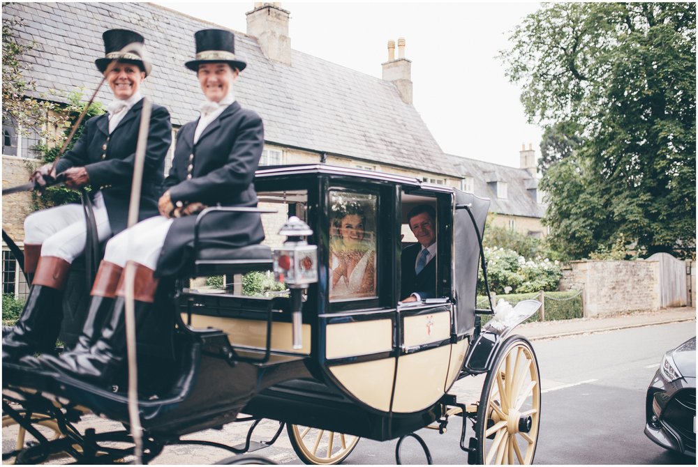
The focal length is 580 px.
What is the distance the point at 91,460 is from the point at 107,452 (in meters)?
0.15

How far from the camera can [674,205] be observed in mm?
21672

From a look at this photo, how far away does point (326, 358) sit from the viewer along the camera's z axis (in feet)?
9.96

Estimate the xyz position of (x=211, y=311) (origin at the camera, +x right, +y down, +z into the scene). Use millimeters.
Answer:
(-829, 475, 3535)

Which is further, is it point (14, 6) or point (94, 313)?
point (14, 6)

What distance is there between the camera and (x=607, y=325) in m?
16.6

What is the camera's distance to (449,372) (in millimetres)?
4039

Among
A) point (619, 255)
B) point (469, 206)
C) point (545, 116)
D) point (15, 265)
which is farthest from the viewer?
point (545, 116)

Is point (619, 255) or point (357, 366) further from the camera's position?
point (619, 255)

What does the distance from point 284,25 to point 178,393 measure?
21.5 meters

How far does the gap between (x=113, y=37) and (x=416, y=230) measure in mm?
2599

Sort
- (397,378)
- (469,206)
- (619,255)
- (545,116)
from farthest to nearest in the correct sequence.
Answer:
(545,116) > (619,255) > (469,206) > (397,378)

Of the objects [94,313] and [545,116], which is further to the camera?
[545,116]

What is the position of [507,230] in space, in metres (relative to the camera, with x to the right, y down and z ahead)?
(7.81, -0.16, 28.88)

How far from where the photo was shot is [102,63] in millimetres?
2936

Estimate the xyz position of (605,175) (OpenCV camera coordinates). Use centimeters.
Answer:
(1038, -233, 2366)

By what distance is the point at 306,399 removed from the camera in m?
3.56

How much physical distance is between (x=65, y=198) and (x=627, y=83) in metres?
19.4

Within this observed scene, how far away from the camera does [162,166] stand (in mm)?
3078

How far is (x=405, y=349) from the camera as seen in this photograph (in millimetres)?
3498

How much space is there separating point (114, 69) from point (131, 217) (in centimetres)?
114

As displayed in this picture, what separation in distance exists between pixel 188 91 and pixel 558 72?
16.0 metres

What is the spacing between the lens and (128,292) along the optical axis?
7.33 ft
